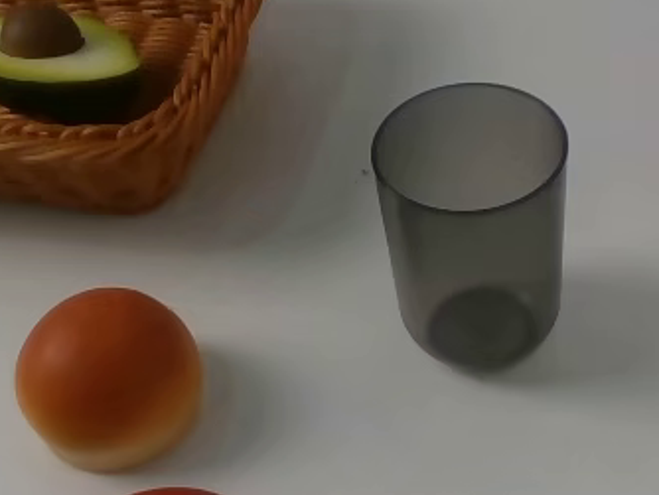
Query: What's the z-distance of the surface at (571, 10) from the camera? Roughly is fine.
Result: 621 millimetres
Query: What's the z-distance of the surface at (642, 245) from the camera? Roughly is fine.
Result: 500 millimetres
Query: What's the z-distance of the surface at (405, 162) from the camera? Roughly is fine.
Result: 442 millimetres
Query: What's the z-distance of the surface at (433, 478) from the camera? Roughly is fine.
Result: 434 millimetres
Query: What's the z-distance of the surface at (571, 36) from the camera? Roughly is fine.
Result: 606 millimetres
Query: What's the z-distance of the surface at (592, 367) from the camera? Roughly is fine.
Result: 459 millimetres
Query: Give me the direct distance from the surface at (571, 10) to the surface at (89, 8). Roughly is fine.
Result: 254 millimetres
